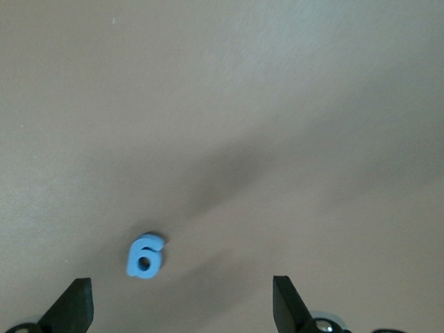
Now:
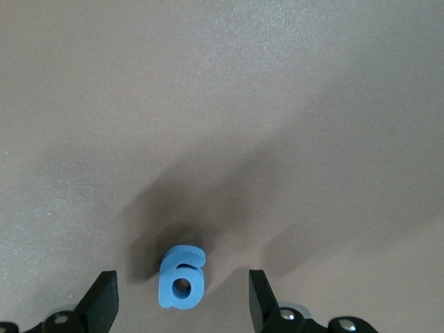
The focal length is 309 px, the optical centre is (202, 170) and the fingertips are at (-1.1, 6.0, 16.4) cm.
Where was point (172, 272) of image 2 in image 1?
[138, 252]
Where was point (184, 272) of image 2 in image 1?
[146, 253]
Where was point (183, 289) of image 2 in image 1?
[144, 264]
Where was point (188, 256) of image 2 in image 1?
[151, 242]
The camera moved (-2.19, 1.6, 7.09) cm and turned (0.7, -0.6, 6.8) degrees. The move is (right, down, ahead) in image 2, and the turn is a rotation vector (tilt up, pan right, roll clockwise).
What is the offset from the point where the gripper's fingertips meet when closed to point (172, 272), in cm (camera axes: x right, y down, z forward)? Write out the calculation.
In image 1: (138, 252)
Lens distortion: small
Corrected for the turn = (138, 252) rotated by (-0.7, 0.6, -6.8) degrees = (152, 263)
Disparity in x = 152 − 172 = -20 px
Pixels from centre = 152 − 202 = -50 px
Depth = (focal length × move right − pixels from centre × move ahead) / disparity = (309 × (-2.19) − (-50) × 7.09) / (-20) = (-676.71 − (-354.5)) / (-20) = -322.21 / (-20) = 16.1 cm
Right of the camera = (x − centre x) × depth / focal length = (172 − 202) × 16.1 / 309 = -1.6 cm
Down from the camera = (y − centre y) × depth / focal length = (272 − 170) × 16.1 / 309 = 5.3 cm
Offset = (right, down, depth) − fingertips = (-1.6, 5.3, 16.1) − (-1.1, 6.0, 16.4) = (-0.5, -0.7, -0.3) cm
Between the fingers? yes
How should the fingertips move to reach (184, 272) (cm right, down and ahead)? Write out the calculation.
In image 1: (146, 253)
Lens distortion: small
Corrected for the turn = (146, 253) rotated by (-0.7, 0.6, -6.8) degrees = (160, 263)
Disparity in x = 160 − 184 = -24 px
Pixels from centre = 160 − 202 = -42 px
Depth = (focal length × move right − pixels from centre × move ahead) / disparity = (309 × (-2.19) − (-42) × 7.09) / (-24) = (-676.71 − (-297.78)) / (-24) = -378.93 / (-24) = 15.8 cm
Right of the camera = (x − centre x) × depth / focal length = (184 − 202) × 15.8 / 309 = -0.9 cm
Down from the camera = (y − centre y) × depth / focal length = (272 − 170) × 15.8 / 309 = 5.2 cm
Offset = (right, down, depth) − fingertips = (-0.9, 5.2, 15.8) − (-1.1, 6.0, 16.4) = (0.2, -0.8, -0.6) cm
Between the fingers? yes
